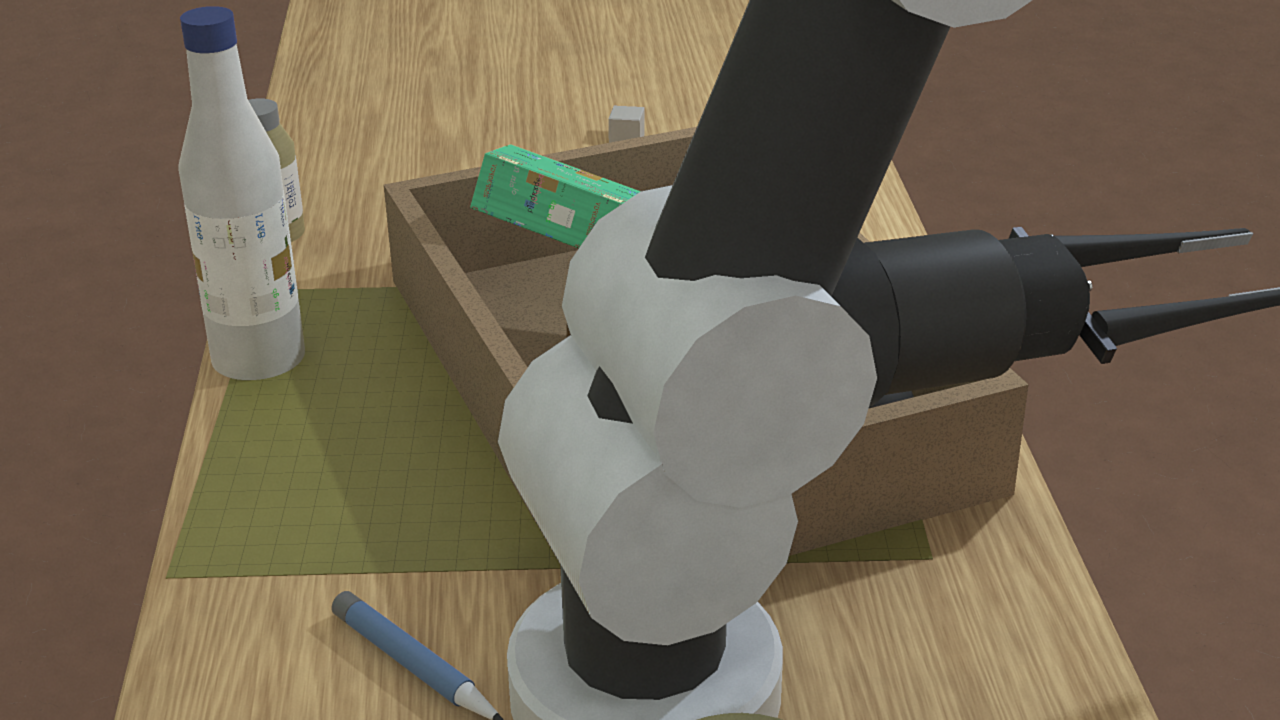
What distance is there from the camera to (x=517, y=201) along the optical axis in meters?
1.081

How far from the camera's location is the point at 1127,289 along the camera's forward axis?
2608 mm

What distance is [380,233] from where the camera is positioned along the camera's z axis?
1.260 metres

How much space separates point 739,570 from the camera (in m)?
0.751

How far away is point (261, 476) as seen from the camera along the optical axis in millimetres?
1006

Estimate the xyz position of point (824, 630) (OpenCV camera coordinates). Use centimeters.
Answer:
(9.5, 13.9, 88.8)

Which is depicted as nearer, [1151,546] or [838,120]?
[838,120]

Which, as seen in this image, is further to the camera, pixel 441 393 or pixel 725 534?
pixel 441 393

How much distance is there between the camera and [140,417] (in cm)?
234.5

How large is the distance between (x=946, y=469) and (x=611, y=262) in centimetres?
29.5

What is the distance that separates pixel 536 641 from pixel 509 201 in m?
0.346

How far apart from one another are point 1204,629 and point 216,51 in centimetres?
139.5

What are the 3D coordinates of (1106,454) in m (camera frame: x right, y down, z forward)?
(0.607, 0.123, 2.248)

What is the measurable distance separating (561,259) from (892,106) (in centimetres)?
56.1

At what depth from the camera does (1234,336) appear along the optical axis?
98.06 inches

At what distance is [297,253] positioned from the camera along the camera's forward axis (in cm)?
123.6
